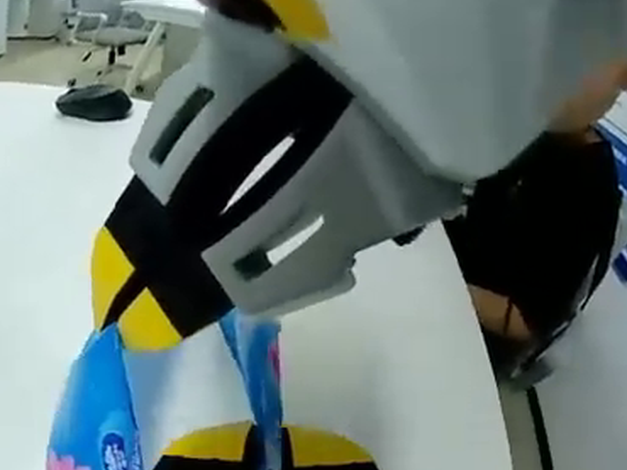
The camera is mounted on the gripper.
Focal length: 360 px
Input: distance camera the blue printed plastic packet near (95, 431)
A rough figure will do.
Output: approx. 10 cm
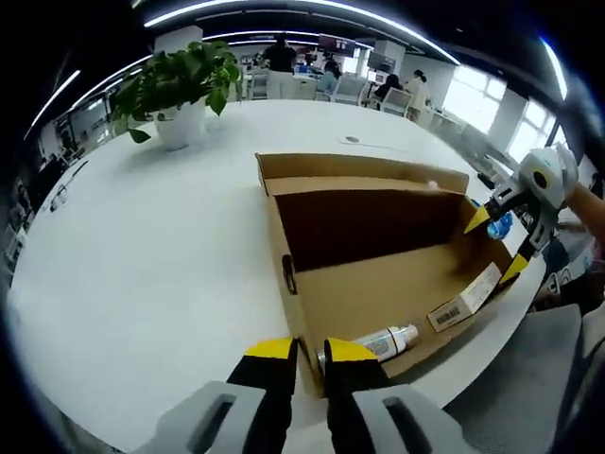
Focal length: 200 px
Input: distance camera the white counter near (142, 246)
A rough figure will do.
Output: approx. 21 cm
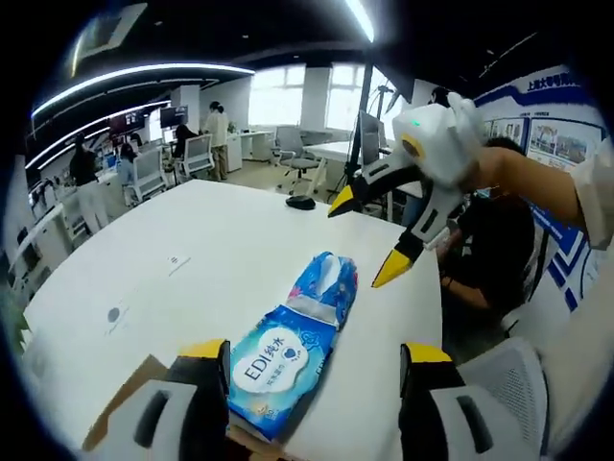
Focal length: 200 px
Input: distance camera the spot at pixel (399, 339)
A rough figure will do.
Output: approx. 30 cm
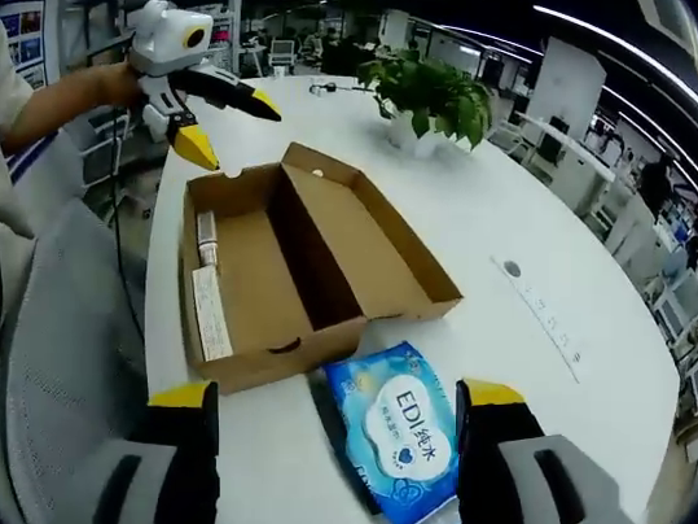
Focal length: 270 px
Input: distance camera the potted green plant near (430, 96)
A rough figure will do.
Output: approx. 54 cm
